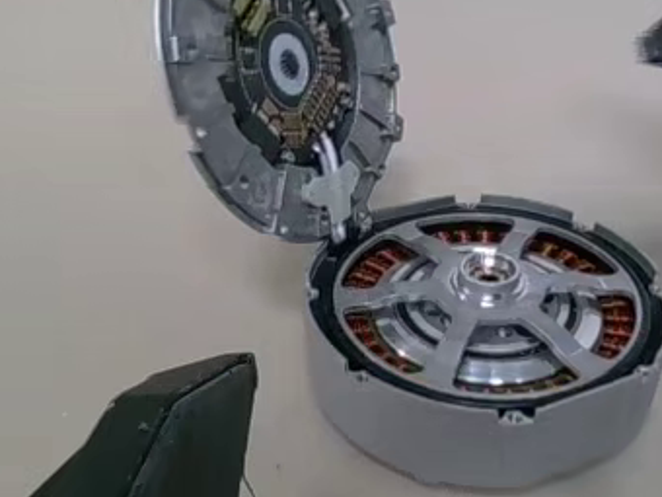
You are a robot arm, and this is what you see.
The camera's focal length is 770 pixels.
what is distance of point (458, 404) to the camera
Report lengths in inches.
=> 5.7
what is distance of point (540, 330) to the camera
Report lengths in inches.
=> 6.4
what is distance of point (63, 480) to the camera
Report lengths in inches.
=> 2.8
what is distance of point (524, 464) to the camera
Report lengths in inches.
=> 5.9
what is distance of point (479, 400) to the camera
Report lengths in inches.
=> 5.7
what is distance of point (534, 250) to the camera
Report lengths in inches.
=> 7.7
